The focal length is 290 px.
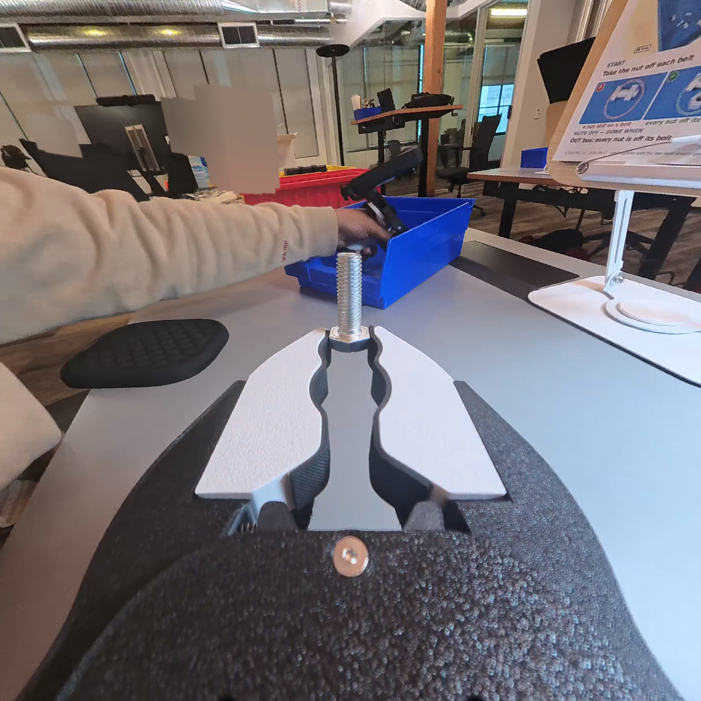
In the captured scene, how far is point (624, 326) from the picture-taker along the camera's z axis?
33.7cm

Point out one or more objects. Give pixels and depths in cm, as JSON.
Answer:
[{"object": "blue bin", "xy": [417, 258], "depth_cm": 44.1}, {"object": "grey table", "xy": [493, 379], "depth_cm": 29.0}, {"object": "cream sleeve", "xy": [133, 246], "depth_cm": 33.5}, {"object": "sign board", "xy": [625, 114], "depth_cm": 29.6}, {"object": "red bin", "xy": [303, 186], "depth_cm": 78.1}, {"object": "silver bolt", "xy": [349, 288], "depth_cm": 11.2}]

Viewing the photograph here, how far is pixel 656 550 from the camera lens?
0.545 feet

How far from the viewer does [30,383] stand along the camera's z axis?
158.1cm

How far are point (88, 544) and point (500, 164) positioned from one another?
20.285ft

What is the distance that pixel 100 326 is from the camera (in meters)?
2.085

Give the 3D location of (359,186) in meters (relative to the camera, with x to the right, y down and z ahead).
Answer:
(0.014, -0.250, 0.449)

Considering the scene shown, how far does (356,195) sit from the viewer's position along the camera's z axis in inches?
18.00

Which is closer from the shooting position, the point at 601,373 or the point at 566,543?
the point at 566,543

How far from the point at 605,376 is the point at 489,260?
0.334 m

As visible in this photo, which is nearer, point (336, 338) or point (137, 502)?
point (137, 502)

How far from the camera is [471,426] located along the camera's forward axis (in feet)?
0.260

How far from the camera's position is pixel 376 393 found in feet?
0.351

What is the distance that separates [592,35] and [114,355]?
19.830 ft

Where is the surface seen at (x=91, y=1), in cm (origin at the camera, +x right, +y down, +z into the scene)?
(-324.1, -437.0, 368.4)

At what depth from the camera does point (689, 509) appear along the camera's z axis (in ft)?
0.596

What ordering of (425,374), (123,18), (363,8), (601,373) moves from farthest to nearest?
(363,8), (123,18), (601,373), (425,374)

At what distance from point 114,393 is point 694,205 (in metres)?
4.852
